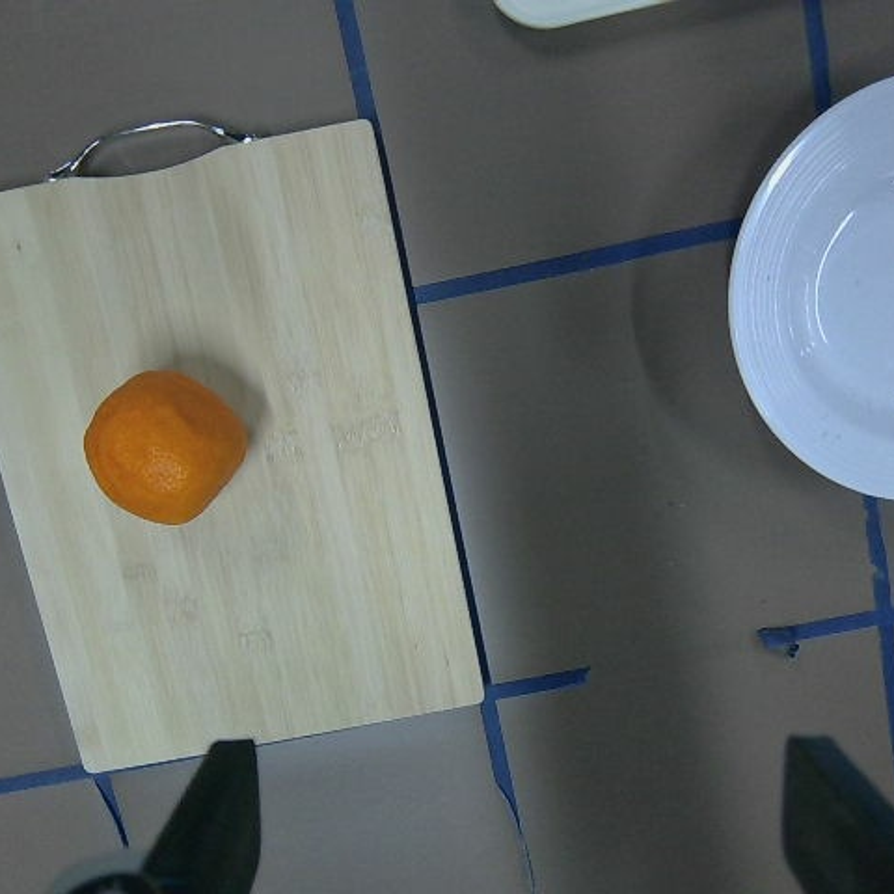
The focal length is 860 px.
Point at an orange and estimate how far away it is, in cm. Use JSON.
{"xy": [166, 442], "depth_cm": 42.2}
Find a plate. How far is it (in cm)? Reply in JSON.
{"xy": [885, 287], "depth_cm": 47.4}
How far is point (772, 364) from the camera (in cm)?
45.7
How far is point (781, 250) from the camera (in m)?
0.448
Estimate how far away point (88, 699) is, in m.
0.511
